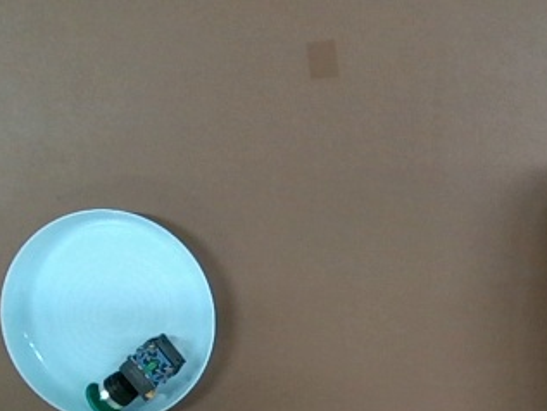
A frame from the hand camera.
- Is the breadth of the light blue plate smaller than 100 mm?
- No
